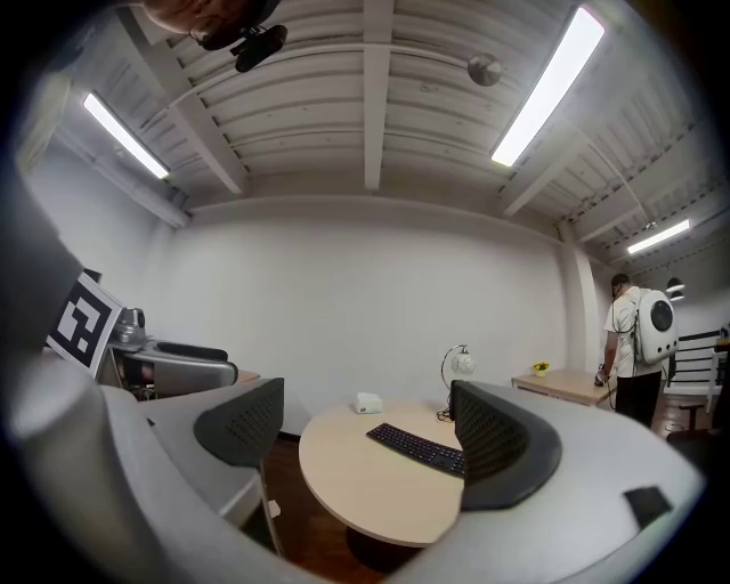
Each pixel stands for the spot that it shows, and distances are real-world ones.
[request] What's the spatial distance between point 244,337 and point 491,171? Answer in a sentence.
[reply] It comes to 10.6 feet.
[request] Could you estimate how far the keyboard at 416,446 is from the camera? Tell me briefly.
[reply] Somewhere near 1.7 feet.
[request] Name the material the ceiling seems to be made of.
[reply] The ceiling seems to be made of corrugated metal painted a pale colour.
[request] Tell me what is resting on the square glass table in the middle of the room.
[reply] The table is rounded and pale, not square glass; a keyboard is on it.
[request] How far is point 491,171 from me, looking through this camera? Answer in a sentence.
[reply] The camera is 4.9 feet from point 491,171.
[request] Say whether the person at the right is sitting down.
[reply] No, they are standing.
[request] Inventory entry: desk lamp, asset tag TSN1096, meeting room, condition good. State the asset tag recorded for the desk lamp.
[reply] The asset tag recorded for the desk lamp is TSN1096.
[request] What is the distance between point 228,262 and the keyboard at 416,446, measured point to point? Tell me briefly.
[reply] Around 7.3 feet.
